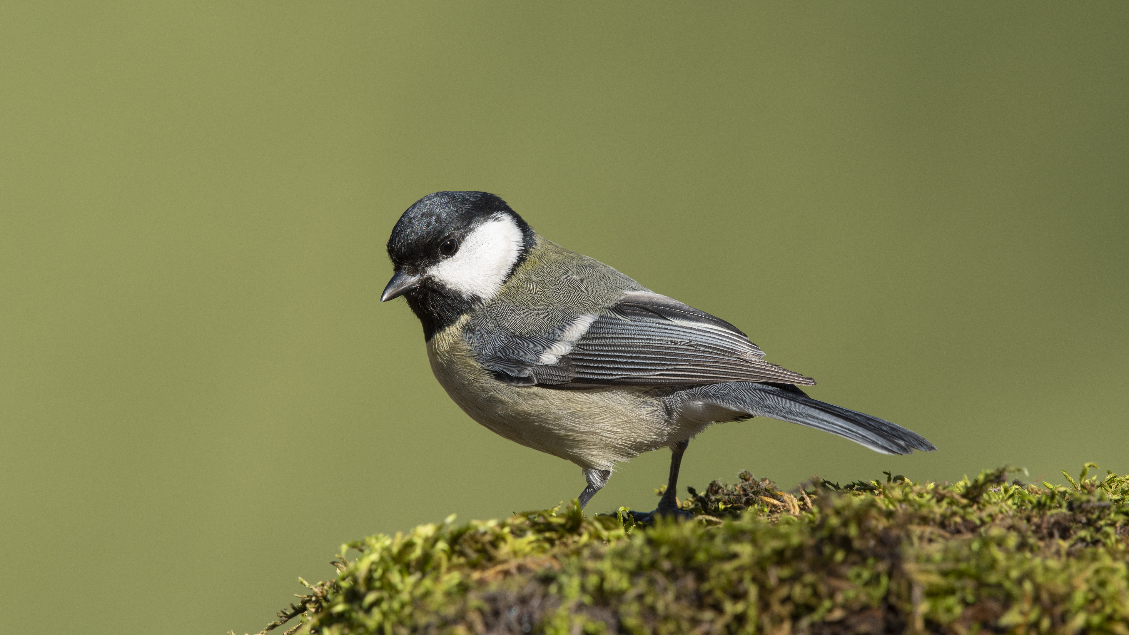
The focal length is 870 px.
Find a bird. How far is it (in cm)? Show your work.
Position in the image: (584, 349)
Opposite edges: (390, 254), (931, 449)
Size in the image = sqrt((931 - 390)**2 + (449 - 254)**2) = 575 px
Physical size ~ 13.0 cm
Depth = focal length * physical size / size in the image = 870 * 13.0 / 575 = 19.7 cm
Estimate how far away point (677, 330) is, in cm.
19.4
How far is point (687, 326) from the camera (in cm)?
19.6
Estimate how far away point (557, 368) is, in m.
0.195
